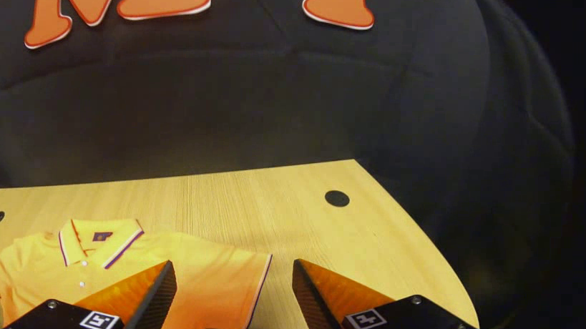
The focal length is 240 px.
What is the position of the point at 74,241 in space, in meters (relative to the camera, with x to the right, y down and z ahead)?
(-0.338, 0.146, 0.223)

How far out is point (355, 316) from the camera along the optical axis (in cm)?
7.5

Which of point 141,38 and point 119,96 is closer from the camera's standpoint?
point 141,38

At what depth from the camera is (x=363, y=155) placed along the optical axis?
2.037 ft

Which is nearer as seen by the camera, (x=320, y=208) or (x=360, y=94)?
(x=320, y=208)

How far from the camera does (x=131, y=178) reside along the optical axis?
1.365 feet

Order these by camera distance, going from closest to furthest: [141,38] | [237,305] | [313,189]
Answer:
1. [237,305]
2. [141,38]
3. [313,189]

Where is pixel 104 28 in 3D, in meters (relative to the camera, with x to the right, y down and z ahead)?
(-0.270, -0.253, 0.208)

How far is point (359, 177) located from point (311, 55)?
0.322 m

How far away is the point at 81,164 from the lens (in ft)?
1.119

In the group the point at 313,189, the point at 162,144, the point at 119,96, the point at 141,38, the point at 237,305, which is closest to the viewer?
the point at 237,305

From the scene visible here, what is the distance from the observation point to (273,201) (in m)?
0.425

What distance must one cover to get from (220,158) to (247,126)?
9.9cm

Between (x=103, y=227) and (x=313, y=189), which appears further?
(x=313, y=189)

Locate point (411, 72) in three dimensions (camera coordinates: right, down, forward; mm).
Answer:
(315, -250, 481)

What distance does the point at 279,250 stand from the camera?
320mm

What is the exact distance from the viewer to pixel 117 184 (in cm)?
39.7

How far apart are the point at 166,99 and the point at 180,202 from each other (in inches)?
8.54

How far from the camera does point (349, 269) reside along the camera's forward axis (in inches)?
11.77

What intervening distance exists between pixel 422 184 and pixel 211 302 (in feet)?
2.258

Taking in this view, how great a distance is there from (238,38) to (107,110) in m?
0.276

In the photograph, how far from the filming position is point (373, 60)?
1.402 ft

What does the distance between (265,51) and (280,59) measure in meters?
0.030
